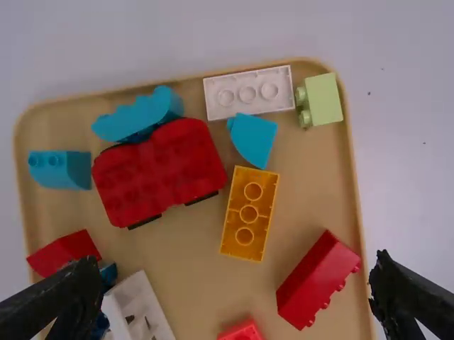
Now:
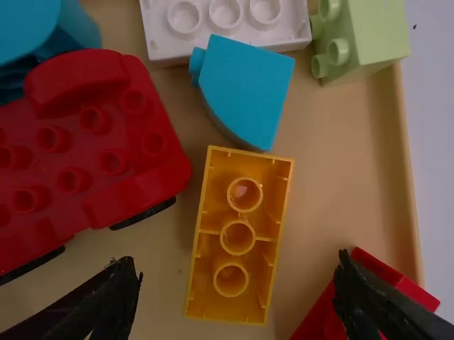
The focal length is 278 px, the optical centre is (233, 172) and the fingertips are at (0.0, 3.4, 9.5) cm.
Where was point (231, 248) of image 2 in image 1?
[245, 219]
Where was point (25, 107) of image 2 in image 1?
[150, 145]
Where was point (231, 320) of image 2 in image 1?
[244, 257]
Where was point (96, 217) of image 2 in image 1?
[178, 198]
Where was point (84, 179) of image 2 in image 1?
[174, 180]
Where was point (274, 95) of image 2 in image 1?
[268, 142]
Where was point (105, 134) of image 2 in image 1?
[185, 159]
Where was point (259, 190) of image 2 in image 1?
[261, 189]
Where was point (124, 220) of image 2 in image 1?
[191, 200]
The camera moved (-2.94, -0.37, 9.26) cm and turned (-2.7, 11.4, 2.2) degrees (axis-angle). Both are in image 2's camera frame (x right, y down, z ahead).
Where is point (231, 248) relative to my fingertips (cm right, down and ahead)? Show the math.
Match in image 1: (245, 219)
Lens distortion: small
Without the rotation = (245, 219) rotated by (2.7, -11.4, -2.2) degrees = (191, 207)
Parallax in y = 207 - 248 = -41 px
Pixels from centre = 207 - 172 = 35 px
Depth = (focal length * move down - pixels from centre * move ahead) / parallax = (278 * (-0.37) - 35 * 9.26) / (-41) = (-102.86 - 324.1) / (-41) = -426.96 / (-41) = 10.4 cm
Right of the camera = (x - centre x) * depth / focal length = (231 - 233) * 10.4 / 278 = -0.1 cm
Down from the camera = (y - centre y) * depth / focal length = (248 - 172) * 10.4 / 278 = 2.8 cm
From the fingertips = (right, down, depth) - fingertips = (-0.1, 2.8, 10.4) - (0.0, 3.4, 9.5) = (-0.1, -0.6, 0.9) cm
Between the fingers? maybe
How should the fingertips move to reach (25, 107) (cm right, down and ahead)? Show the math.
Match in image 1: (150, 145)
Lens distortion: small
Without the rotation = (150, 145) rotated by (2.7, -11.4, -2.2) degrees = (83, 133)
Parallax in x = 83 - 25 = 58 px
Pixels from centre = 83 - 233 = -150 px
Depth = (focal length * move right - pixels from centre * move ahead) / parallax = (278 * (-2.94) - (-150) * 9.26) / 58 = (-817.32 - (-1389)) / 58 = 571.68 / 58 = 9.9 cm
Right of the camera = (x - centre x) * depth / focal length = (25 - 233) * 9.9 / 278 = -7.4 cm
Down from the camera = (y - centre y) * depth / focal length = (107 - 172) * 9.9 / 278 = -2.3 cm
From the fingertips = (right, down, depth) - fingertips = (-7.4, -2.3, 9.9) - (0.0, 3.4, 9.5) = (-7.4, -5.7, 0.4) cm
Between the fingers? no
